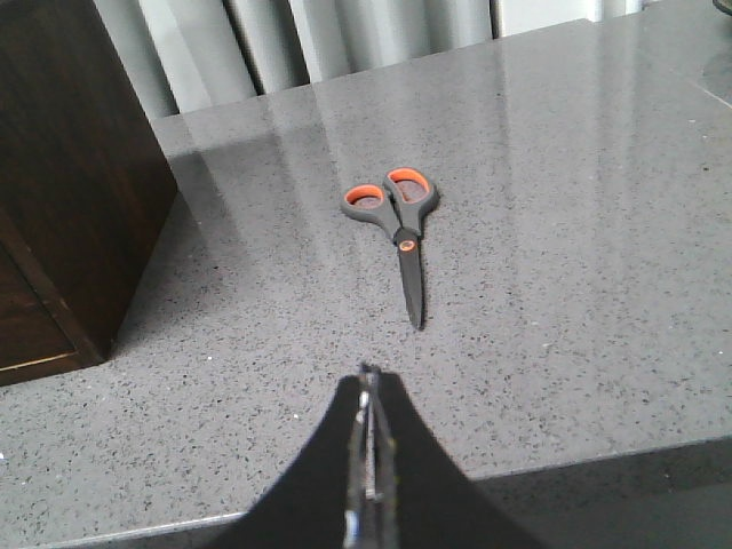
Tell me how far into the scene the spot at (x=273, y=158) sits, measured from the camera. Use inches. Digits only. 23.6
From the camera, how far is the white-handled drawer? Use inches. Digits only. can't see any white-handled drawer
Can you tell how far the scissors is from the camera? Use inches. Digits only. 16.9
